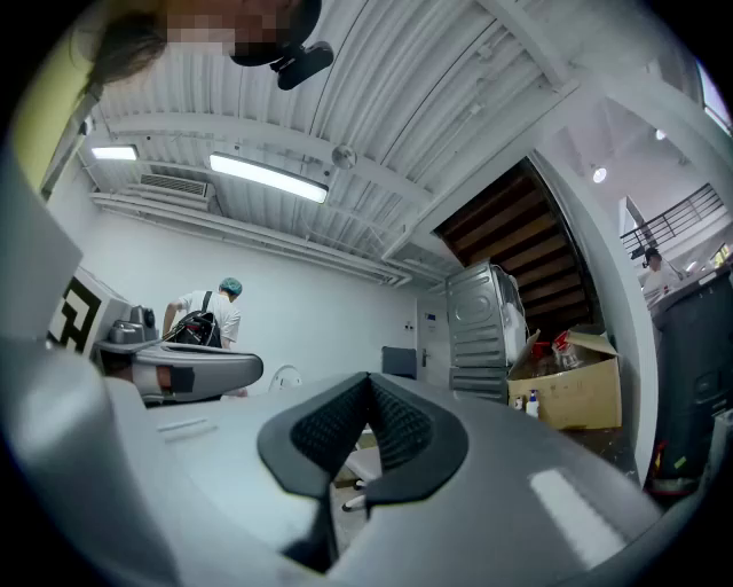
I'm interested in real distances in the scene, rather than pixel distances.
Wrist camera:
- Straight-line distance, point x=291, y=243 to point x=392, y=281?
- Just about 1.71 metres.
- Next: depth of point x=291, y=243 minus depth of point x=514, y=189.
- It's 0.98 metres farther away.
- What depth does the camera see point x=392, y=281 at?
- Somewhere near 2.97 metres.
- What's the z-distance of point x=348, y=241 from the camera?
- That's 2.59 metres.
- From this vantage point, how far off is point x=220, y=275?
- It's about 1.94 metres away.
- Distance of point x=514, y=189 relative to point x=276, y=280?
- My estimate is 3.01 metres.
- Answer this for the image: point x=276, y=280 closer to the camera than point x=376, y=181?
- no
